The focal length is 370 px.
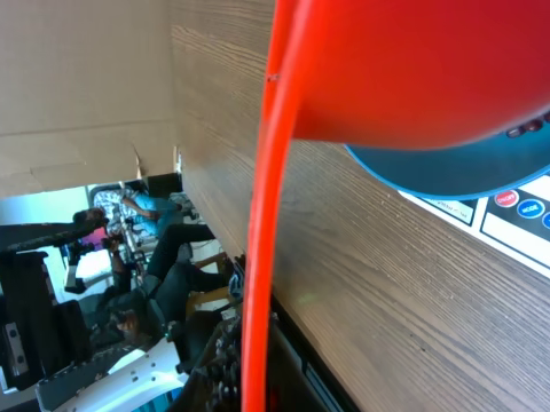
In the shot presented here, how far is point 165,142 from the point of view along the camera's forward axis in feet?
3.141

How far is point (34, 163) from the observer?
0.813 metres

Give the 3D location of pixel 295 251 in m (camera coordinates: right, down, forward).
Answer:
(0.027, 0.063, 0.523)

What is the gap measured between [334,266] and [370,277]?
0.061 metres

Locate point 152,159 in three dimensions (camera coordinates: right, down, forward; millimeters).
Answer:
(-322, -122, 961)

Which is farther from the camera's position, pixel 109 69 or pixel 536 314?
pixel 109 69

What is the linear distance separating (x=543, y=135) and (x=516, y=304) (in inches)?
5.33

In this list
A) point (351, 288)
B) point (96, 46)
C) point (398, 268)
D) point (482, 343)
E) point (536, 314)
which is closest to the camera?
point (536, 314)

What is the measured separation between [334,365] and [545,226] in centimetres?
34.9

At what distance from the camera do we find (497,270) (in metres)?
0.264

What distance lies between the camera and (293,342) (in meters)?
0.564

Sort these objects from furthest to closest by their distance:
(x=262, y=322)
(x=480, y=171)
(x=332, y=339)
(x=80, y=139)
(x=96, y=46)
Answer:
(x=80, y=139) → (x=96, y=46) → (x=332, y=339) → (x=480, y=171) → (x=262, y=322)

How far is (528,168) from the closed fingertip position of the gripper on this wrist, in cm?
12.5

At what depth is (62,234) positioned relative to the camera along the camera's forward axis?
27.4cm

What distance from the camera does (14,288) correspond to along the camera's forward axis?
264 millimetres

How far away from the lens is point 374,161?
0.678 feet

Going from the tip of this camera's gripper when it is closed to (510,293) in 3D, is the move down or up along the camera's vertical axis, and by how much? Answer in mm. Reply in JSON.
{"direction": "down", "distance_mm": 25}

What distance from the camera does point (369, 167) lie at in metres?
0.204

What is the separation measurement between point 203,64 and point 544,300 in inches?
25.05

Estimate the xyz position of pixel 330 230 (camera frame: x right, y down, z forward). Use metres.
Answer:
(0.064, 0.028, 0.434)

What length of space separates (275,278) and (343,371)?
17.7 centimetres

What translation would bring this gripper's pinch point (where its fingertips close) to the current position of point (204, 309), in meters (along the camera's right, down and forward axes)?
(-0.108, 0.131, 0.494)

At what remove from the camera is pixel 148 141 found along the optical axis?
0.930m

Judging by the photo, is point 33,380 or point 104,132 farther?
point 104,132

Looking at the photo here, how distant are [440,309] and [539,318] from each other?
0.253 ft

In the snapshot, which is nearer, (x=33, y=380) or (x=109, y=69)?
(x=33, y=380)

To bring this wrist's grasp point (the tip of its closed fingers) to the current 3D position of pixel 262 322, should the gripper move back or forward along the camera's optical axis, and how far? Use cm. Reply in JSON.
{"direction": "back", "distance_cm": 2.4}
